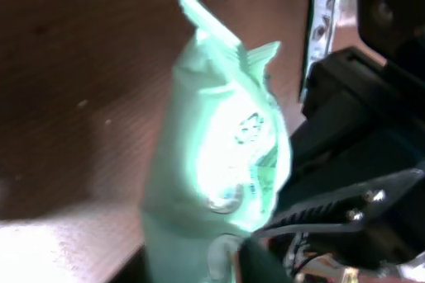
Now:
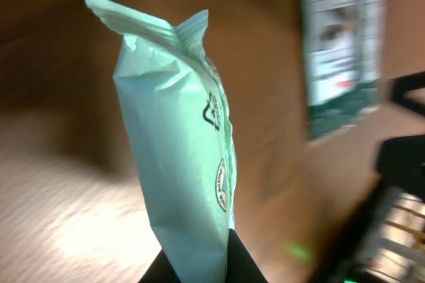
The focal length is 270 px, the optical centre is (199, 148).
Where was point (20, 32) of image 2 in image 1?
out of view
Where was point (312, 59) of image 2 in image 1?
[309, 45]
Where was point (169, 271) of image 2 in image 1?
on the gripper
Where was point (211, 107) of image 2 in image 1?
moved
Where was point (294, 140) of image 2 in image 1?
[292, 99]
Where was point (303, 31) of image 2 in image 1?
[306, 26]
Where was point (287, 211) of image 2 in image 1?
hidden
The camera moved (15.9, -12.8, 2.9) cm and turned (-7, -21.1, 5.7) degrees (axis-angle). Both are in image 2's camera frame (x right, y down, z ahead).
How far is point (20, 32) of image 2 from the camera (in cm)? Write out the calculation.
In image 1: out of view, so can't triangulate
Estimated depth ≈ 13.4 cm
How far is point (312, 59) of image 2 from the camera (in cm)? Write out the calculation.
In image 1: (309, 45)
Lens distortion: small
With the camera's turn undone = (309, 45) rotated by (7, 21.1, -5.7) degrees = (449, -51)
Shift in x = 449 - 312 = 137 px
Pixels from centre = 449 - 199 = 250 px
Depth = (focal length * move right - pixels from centre * move ahead) / shift = (270 * 15.9 - 250 * 2.9) / 137 = (4293 - 725) / 137 = 3568 / 137 = 26.0 cm
